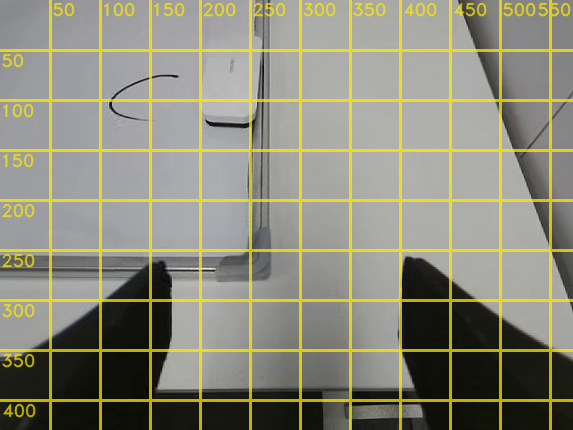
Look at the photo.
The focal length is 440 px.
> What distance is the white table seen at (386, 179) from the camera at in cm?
About 45 cm.
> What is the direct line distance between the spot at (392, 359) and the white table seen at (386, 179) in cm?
About 18 cm.
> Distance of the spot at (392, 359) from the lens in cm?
About 35 cm.
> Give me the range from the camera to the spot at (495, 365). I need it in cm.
About 7 cm.
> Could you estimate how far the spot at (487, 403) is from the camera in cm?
About 8 cm.
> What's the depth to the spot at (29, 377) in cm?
About 7 cm.
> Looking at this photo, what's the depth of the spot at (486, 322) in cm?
About 9 cm.
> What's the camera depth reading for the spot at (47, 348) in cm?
About 8 cm.
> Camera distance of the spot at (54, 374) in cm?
About 7 cm.
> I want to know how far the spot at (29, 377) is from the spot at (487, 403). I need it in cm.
About 7 cm.
